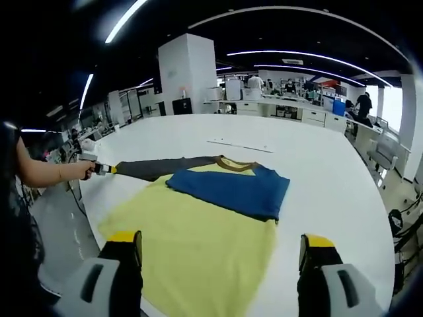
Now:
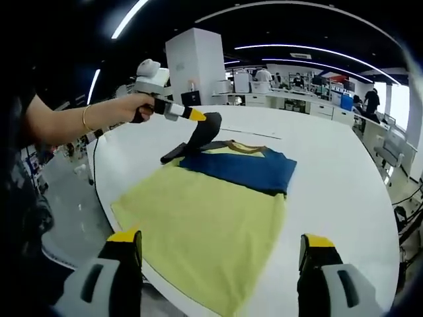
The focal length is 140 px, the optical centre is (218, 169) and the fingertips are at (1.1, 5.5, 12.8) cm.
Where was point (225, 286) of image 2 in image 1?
[215, 315]
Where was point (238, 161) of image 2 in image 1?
[228, 181]
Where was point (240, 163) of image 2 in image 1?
[229, 183]
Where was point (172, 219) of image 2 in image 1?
[158, 245]
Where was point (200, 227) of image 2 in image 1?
[187, 256]
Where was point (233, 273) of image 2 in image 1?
[223, 304]
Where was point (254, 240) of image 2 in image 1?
[243, 271]
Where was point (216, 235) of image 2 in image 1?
[204, 265]
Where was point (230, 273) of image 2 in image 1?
[219, 304]
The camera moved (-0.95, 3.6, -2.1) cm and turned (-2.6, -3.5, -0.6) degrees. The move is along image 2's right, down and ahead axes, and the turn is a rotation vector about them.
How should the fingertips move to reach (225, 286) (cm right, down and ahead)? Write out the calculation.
Same point in image 1: (215, 315)
Lens distortion: too large to triangulate
Estimated depth: about 13.9 cm
Right of the camera: about 1.0 cm
Down from the camera: about 15.6 cm
From the fingertips = (right, down, depth) - fingertips = (1.0, 15.6, 13.9) - (1.1, 5.5, 12.8) = (-0.1, 10.1, 1.1) cm
Between the fingers? no
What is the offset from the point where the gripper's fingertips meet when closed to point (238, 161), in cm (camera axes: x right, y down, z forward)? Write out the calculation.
Same point in image 1: (228, 181)
Lens distortion: small
With the camera's turn undone = (228, 181) rotated by (2.6, 3.5, 0.6) degrees = (237, 175)
Disparity in y = 175 - 161 = 14 px
Pixels from centre = 175 - 169 = 6 px
Depth = (focal length * move down - pixels from centre * move ahead) / disparity = (140 * 3.6 - 6 * (-2.1)) / 14 = (504 - (-12.6)) / 14 = 516.6 / 14 = 36.9 cm
Right of the camera: about 5.5 cm
Down from the camera: about -2.2 cm
From the fingertips = (right, down, depth) - fingertips = (5.5, -2.2, 36.9) - (1.1, 5.5, 12.8) = (4.4, -7.7, 24.1) cm
Between the fingers? no
